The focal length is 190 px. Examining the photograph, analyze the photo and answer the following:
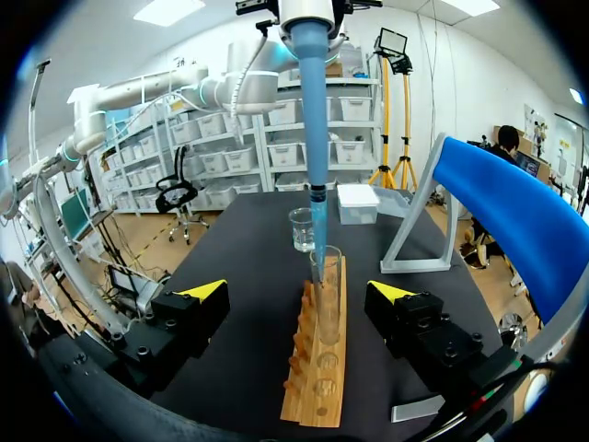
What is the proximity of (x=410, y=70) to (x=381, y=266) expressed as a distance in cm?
188.7

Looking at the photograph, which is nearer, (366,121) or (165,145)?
(366,121)

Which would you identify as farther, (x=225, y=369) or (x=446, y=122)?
(x=446, y=122)

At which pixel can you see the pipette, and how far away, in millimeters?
(314, 110), 75 millimeters

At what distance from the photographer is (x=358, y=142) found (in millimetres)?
1605

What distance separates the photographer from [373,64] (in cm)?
156.5

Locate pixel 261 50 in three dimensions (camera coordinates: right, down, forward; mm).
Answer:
(-63, -285, 242)

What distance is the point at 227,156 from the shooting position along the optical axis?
1802mm

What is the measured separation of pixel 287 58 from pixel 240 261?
0.437 m

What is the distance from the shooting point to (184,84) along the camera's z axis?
42.1cm

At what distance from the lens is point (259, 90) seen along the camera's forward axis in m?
0.295

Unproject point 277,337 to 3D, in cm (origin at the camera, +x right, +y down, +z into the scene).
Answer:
(-3.2, 19.0, 25.8)

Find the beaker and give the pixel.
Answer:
(303, 228)

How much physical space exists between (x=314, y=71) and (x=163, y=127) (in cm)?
285.6

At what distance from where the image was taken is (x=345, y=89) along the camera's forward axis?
1.773 m

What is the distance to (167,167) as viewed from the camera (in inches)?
82.01

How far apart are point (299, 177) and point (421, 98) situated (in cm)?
183.0

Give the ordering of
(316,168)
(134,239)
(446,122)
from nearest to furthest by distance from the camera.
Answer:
(316,168), (446,122), (134,239)

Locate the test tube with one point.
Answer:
[325, 285]

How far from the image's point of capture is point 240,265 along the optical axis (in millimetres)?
412

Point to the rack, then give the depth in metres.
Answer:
(317, 367), 0.147 metres
